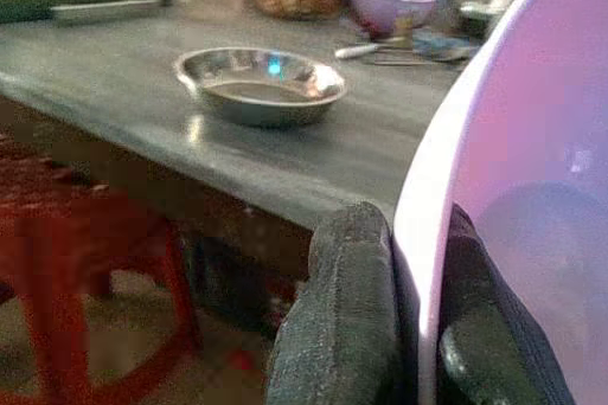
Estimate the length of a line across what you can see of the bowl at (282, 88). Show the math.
Actual size ~ 12.8 cm
Endpoints: (183, 82), (345, 92)
Size in the image = sqrt((345 - 183)**2 + (92 - 82)**2) = 162 px
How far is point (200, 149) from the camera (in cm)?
33.5
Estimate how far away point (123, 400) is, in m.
0.831
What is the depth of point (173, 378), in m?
0.961
